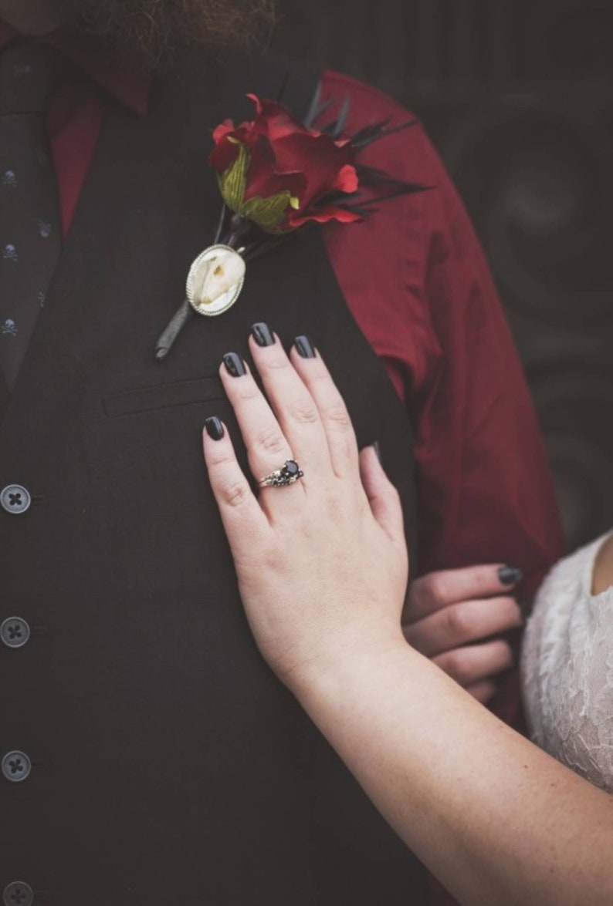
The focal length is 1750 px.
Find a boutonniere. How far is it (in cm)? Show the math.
Pixel: (279, 196)
Endpoints: (155, 355), (387, 119)
Apparent size = sqrt((387 - 155)**2 + (355 - 119)**2) = 331 px
Physical size ~ 16.5 cm
Depth = focal length * physical size / apparent size = 1750 * 16.5 / 331 = 87.2 cm
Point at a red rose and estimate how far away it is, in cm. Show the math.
Pixel: (283, 170)
Endpoints: (214, 139), (359, 217)
Apparent size = sqrt((359 - 214)**2 + (217 - 139)**2) = 165 px
Physical size ~ 8.2 cm
Depth = focal length * physical size / apparent size = 1750 * 8.2 / 165 = 87.0 cm
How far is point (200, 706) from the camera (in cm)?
85.4
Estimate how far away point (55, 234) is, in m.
0.87
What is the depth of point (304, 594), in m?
0.86
